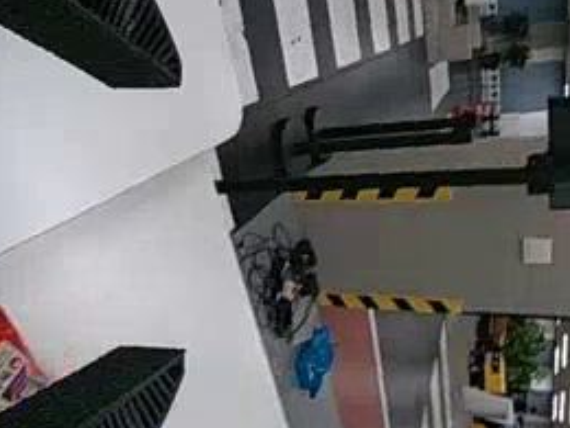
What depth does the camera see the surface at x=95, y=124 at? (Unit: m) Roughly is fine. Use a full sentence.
Seen from the camera, the surface at x=95, y=124 lies at a depth of 0.4m.
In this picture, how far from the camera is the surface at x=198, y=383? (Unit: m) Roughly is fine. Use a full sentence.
The distance between the lens and the surface at x=198, y=383 is 0.6m.
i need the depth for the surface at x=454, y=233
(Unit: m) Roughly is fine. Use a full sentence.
In this image, the depth of the surface at x=454, y=233 is roughly 2.2m.
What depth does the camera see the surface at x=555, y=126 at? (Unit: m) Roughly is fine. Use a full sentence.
The distance between the lens and the surface at x=555, y=126 is 1.2m.
